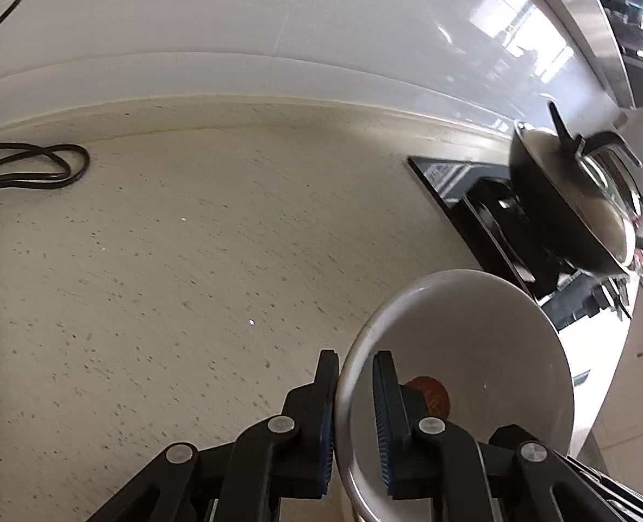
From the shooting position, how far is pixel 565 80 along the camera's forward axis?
1.853ft

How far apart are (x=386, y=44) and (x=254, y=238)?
30.6 centimetres

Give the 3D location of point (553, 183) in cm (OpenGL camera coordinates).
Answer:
(27.0, 9.4, -31.8)

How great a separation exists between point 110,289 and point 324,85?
1.122ft

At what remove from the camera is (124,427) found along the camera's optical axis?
16.1 cm

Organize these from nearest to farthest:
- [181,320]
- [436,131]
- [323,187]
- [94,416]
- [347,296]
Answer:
[94,416] < [181,320] < [347,296] < [323,187] < [436,131]

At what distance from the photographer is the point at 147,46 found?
0.236 metres

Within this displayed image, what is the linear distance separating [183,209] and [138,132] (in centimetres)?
12.2

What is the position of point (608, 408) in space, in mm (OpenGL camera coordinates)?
(1471, -776, -1131)

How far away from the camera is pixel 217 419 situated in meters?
0.194

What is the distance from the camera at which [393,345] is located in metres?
0.138

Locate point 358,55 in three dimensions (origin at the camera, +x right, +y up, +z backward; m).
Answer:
(0.041, 0.262, -0.367)

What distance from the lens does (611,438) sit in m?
1.085

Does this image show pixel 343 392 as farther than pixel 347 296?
No

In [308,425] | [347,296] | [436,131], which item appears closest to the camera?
[308,425]

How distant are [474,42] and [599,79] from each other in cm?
55.9

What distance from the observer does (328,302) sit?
0.285 m

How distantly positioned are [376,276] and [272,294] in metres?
0.110

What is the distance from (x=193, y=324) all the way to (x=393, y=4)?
0.403 metres

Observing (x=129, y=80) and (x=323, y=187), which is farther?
(x=323, y=187)

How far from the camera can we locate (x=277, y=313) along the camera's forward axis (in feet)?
0.857

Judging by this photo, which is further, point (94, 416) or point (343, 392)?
point (94, 416)

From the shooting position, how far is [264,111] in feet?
1.228
